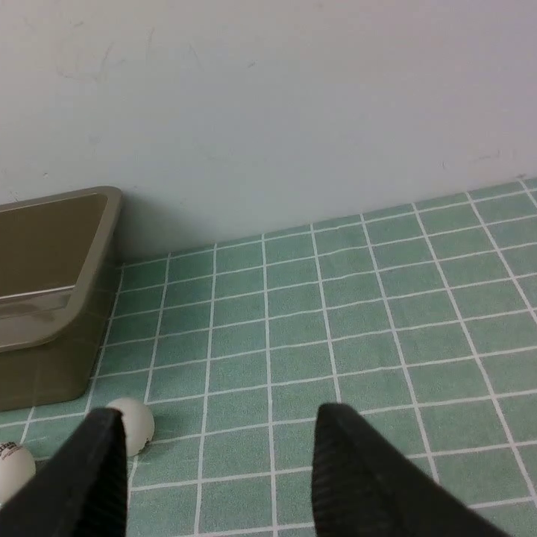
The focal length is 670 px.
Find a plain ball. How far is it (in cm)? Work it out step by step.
Pixel: (136, 412)
Edges: (124, 397), (144, 446)
Span in the image = √((144 - 124)² + (446 - 397)²) = 53 px
True span ≈ 3.6 cm
Distance from the camera = focal length × true span / span in the image = 670 × 3.6 / 53 = 45.5 cm
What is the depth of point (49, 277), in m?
0.691
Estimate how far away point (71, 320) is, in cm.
47.0
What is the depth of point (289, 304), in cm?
56.7
